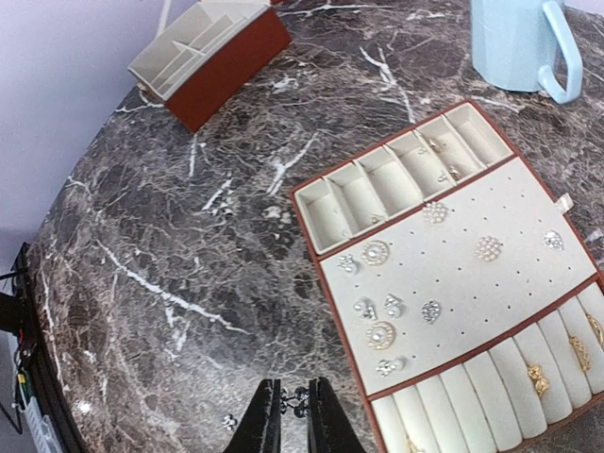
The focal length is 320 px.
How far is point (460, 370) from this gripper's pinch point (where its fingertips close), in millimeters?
101

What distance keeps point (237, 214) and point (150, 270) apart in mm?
112

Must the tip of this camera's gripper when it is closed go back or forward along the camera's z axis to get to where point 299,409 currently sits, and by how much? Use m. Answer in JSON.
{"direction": "back", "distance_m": 0.017}

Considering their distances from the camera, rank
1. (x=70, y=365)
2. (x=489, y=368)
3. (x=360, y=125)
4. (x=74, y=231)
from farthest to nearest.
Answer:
(x=74, y=231), (x=70, y=365), (x=360, y=125), (x=489, y=368)

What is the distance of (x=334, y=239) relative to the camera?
8.30 inches

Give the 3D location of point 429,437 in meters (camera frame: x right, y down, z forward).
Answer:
(0.071, 0.109, 0.133)

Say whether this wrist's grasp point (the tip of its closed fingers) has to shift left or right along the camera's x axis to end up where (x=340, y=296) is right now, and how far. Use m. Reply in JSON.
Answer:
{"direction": "right", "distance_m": 0.028}

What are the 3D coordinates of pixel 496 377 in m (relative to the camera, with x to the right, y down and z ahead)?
(0.104, 0.077, 0.131)

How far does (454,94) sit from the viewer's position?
0.766 feet

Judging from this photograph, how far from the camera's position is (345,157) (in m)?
0.26

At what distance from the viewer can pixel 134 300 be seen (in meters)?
0.30

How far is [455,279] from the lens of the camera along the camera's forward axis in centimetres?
16.1

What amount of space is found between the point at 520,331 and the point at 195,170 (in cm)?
32.2

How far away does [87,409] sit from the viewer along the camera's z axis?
27.0 centimetres

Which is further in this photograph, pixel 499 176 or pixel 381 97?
pixel 381 97

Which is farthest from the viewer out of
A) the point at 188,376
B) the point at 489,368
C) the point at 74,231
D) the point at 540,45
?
the point at 74,231

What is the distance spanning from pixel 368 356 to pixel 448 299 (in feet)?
0.18

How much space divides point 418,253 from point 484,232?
4.1 centimetres

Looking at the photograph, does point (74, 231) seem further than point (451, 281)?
Yes

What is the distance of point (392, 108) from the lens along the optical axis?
0.839 feet

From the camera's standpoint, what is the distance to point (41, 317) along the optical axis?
0.38 meters

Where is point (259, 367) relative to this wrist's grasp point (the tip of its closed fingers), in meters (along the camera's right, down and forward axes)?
(-0.025, 0.047, 0.120)

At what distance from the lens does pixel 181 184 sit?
33.5cm

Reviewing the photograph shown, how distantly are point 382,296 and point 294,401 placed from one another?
111 mm

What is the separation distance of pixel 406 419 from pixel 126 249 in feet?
1.06

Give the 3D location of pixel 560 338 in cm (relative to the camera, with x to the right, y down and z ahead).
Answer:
(13.9, 5.8, 12.2)

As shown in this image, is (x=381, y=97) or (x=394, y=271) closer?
(x=394, y=271)
